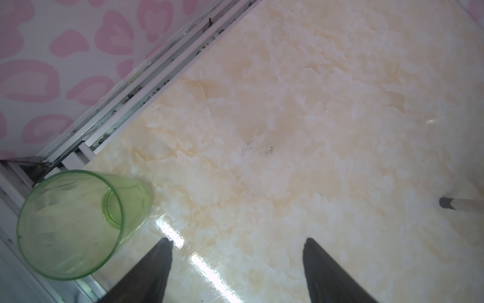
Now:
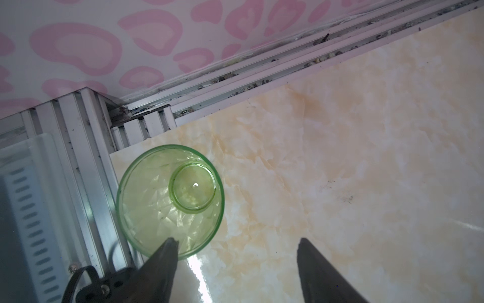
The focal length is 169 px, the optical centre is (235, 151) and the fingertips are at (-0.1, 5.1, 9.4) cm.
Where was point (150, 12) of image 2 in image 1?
[3, 66]
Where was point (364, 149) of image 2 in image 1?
[267, 103]
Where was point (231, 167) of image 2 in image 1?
[157, 170]
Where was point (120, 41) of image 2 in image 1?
out of view
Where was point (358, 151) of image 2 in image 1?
[263, 106]
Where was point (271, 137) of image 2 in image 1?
[183, 128]
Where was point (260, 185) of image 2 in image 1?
[189, 174]
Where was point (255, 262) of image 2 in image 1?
[209, 241]
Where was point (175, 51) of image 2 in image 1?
[63, 91]
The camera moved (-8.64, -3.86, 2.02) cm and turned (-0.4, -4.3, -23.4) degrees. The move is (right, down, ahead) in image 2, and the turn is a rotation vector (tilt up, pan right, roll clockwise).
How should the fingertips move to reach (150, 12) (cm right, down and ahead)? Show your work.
In image 1: (3, 66)
Lens distortion: small
With the camera's turn undone = (3, 66) rotated by (0.4, 4.3, 23.4) degrees = (82, -5)
Disparity in x = 82 - 150 = -68 px
Pixels from centre = 82 - 235 = -153 px
Depth = (focal length * move right - pixels from centre * move ahead) / disparity = (169 * (-8.64) - (-153) * 2.02) / (-68) = (-1460.16 - (-309.06)) / (-68) = -1151.1 / (-68) = 16.9 cm
Right of the camera: about -8.5 cm
Down from the camera: about -13.0 cm
From the fingertips = (right, down, depth) - fingertips = (-8.5, -13.0, 16.9) - (-0.1, 5.1, 9.4) = (-8.4, -18.1, 7.5) cm
Would the fingertips close on that exact spot? no
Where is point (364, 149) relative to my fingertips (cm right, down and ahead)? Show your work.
In image 1: (267, 103)
Lens distortion: small
With the camera's turn undone = (267, 103) rotated by (0.4, 4.3, 23.4) degrees = (297, 120)
Disparity in x = 297 - 364 = -67 px
Pixels from centre = 297 - 235 = 62 px
Depth = (focal length * move right - pixels from centre * move ahead) / disparity = (169 * (-8.64) - 62 * 2.02) / (-67) = (-1460.16 - 125.24) / (-67) = -1585.4 / (-67) = 23.7 cm
Right of the camera = (x - centre x) * depth / focal length = (364 - 235) * 23.7 / 169 = 18.1 cm
Down from the camera = (y - centre y) * depth / focal length = (149 - 151) * 23.7 / 169 = -0.3 cm
From the fingertips = (right, down, depth) - fingertips = (18.1, -0.3, 23.7) - (-0.1, 5.1, 9.4) = (18.2, -5.4, 14.3) cm
Would the fingertips close on that exact spot? no
